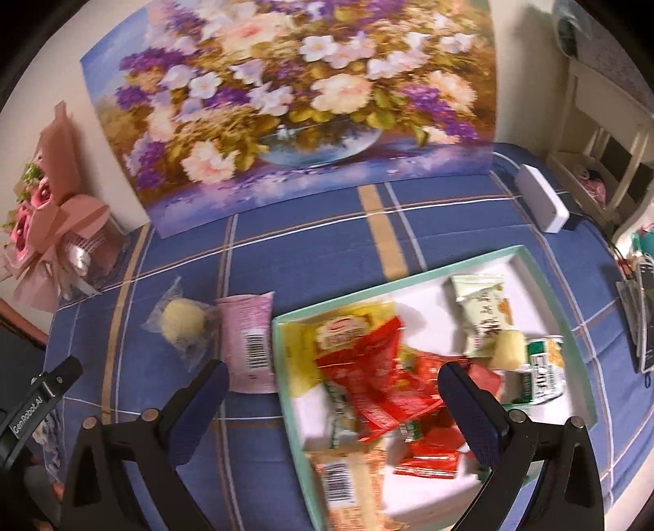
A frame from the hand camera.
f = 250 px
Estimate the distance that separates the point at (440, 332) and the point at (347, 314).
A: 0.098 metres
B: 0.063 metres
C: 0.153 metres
A
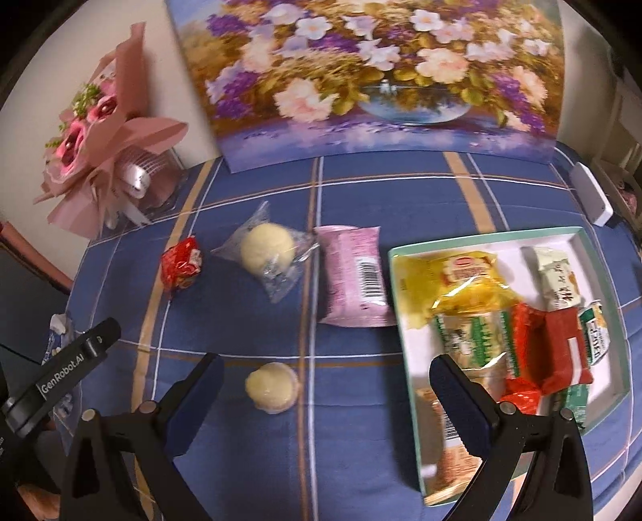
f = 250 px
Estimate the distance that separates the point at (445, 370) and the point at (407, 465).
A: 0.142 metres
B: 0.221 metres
A
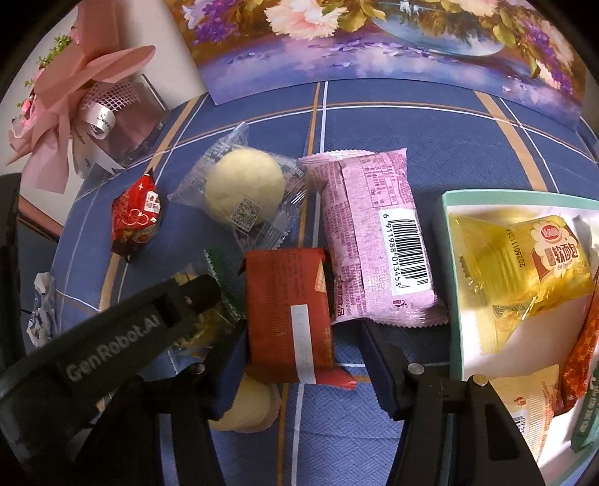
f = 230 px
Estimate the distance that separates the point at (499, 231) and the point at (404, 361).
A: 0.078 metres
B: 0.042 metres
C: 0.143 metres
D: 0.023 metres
A
